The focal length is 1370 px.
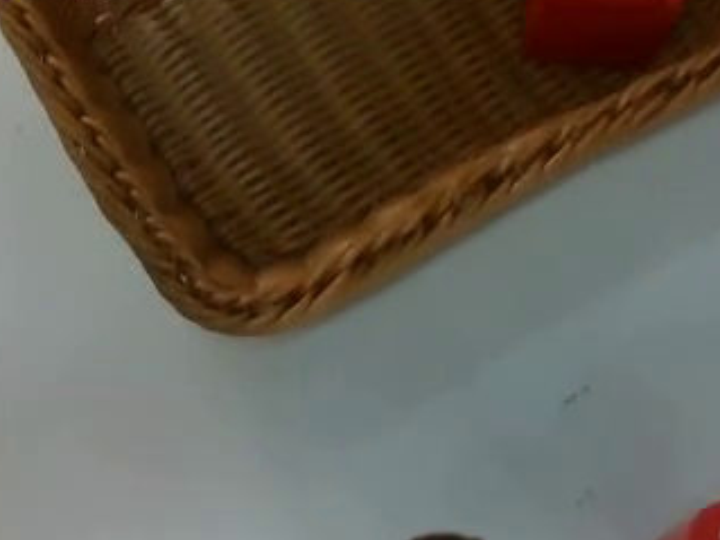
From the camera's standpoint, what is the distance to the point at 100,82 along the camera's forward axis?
1.685ft

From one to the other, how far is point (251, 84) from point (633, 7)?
0.479ft

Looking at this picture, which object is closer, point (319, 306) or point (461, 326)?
point (319, 306)

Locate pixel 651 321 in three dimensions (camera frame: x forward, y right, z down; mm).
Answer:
(517, 109, 19)

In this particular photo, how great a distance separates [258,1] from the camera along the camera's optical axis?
1.790 feet

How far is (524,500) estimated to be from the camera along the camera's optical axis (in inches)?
19.25

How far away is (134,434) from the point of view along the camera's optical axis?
19.33 inches

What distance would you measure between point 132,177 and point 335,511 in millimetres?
137

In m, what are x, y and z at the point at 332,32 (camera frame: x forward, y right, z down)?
(0.542, -0.011, -0.094)

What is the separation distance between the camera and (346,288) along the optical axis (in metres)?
0.455

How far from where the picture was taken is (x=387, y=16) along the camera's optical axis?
545 millimetres

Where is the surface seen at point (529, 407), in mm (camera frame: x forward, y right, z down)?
(502, 62, 50)

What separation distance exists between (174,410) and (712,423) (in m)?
0.195

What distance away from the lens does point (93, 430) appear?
1.611 feet

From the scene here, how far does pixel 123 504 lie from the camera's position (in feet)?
1.579

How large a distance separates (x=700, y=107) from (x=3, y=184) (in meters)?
0.277

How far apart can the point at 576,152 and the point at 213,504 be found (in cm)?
17.7

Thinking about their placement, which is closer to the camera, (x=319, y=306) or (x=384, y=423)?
(x=319, y=306)

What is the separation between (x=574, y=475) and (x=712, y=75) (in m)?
0.150

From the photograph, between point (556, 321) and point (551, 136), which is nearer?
point (551, 136)

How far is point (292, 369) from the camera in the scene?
0.503 meters
